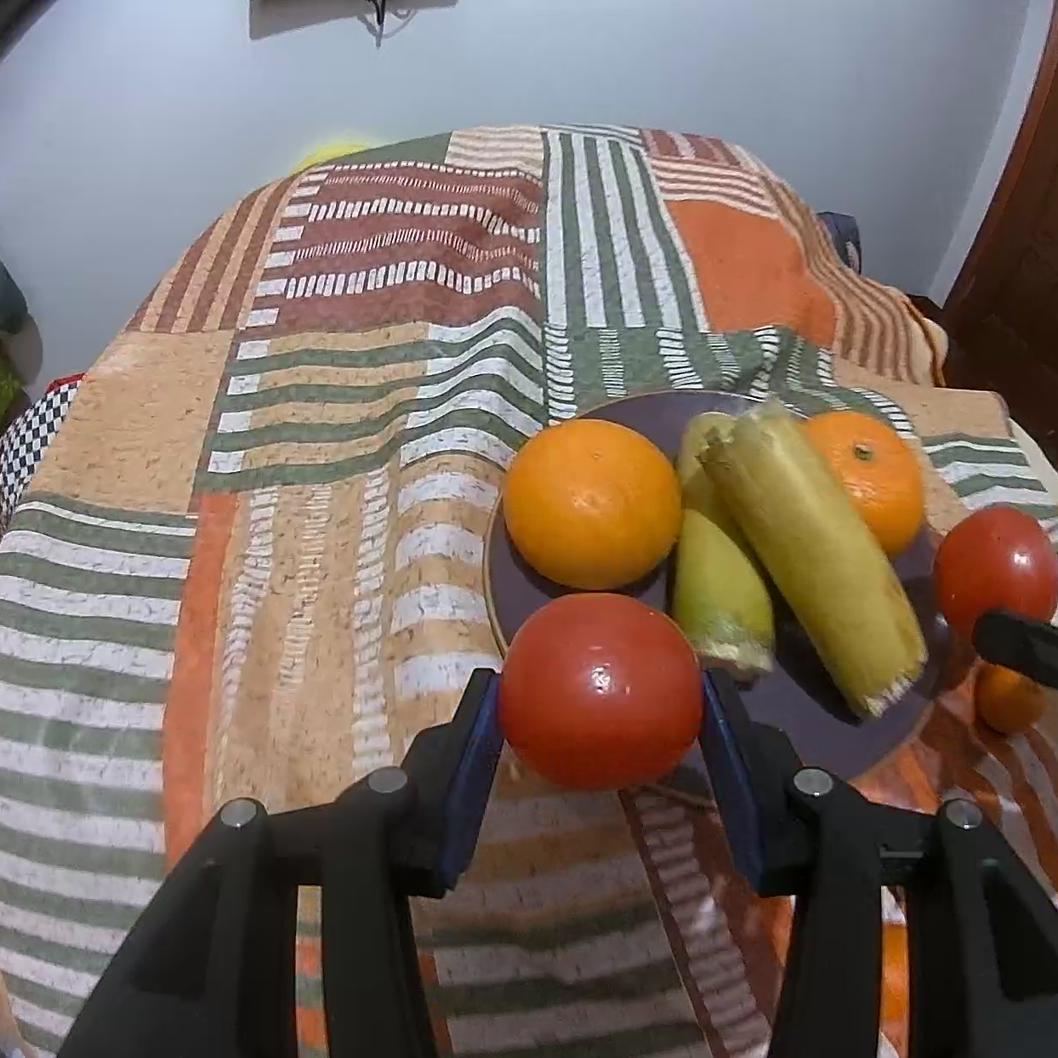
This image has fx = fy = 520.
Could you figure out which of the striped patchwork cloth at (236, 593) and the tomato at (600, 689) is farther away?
striped patchwork cloth
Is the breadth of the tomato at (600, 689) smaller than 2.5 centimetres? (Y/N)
N.
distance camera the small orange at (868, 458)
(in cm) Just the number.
18.0
